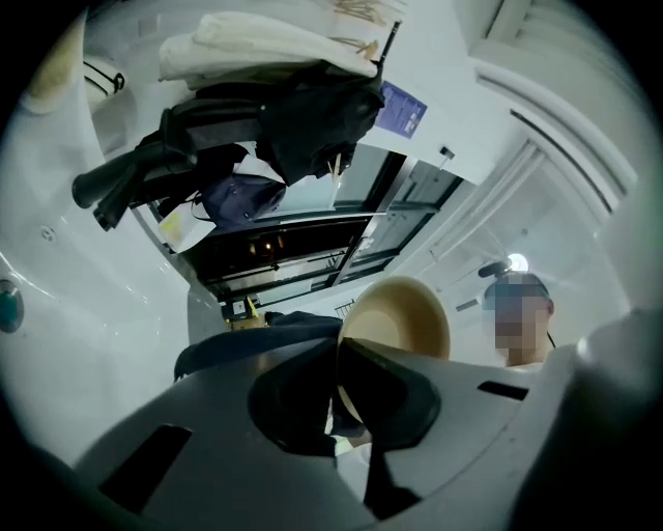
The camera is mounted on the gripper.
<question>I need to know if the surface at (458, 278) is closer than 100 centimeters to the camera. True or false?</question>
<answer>false</answer>
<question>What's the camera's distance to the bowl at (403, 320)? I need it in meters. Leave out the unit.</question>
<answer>0.134</answer>
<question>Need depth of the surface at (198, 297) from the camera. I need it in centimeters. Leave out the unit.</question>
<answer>180.1</answer>
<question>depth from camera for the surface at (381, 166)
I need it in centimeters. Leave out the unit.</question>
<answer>163.8</answer>
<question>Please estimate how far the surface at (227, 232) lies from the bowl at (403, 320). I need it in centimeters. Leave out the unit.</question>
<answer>172.7</answer>
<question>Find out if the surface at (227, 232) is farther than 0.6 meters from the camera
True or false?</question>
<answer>true</answer>
